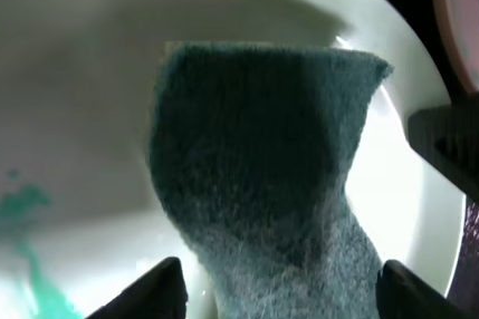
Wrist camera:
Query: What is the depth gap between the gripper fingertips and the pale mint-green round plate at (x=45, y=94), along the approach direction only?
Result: 2.0 cm
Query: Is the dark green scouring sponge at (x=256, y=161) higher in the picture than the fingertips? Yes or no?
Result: Yes
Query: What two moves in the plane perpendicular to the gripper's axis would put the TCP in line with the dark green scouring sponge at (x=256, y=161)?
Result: Left: 0.5 cm and up: 3.0 cm
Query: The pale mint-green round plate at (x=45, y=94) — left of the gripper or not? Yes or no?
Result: Yes
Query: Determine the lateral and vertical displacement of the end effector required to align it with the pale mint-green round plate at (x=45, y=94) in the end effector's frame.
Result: Left: 6.1 cm and up: 4.4 cm
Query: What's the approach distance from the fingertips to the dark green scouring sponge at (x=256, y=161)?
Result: 0.9 cm
